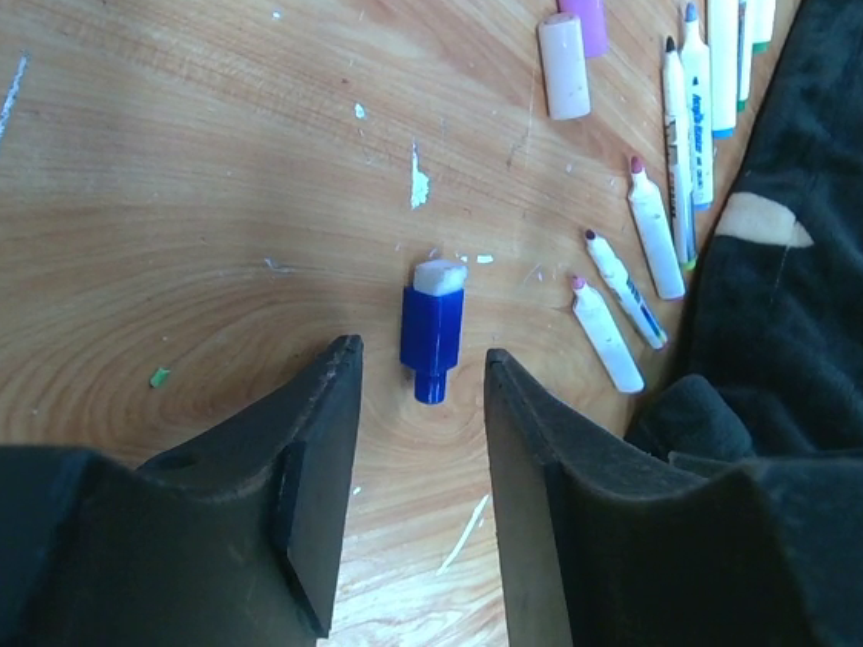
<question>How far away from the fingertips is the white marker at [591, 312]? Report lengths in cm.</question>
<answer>roughly 11.8 centimetres</answer>
